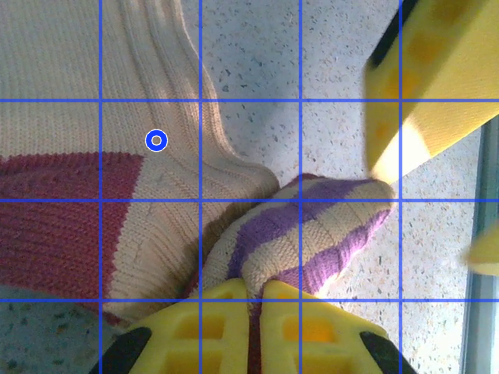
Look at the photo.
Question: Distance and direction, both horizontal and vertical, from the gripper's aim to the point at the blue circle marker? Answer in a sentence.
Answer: Before approaching the point at the blue circle marker, the arm must first move 3.6 cm to the left and 3.7 cm up.

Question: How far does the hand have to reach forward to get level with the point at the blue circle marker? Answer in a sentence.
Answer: Projected onto the approach axis, the distance from the fingertips to the point at the blue circle marker comes to 3.9 cm.

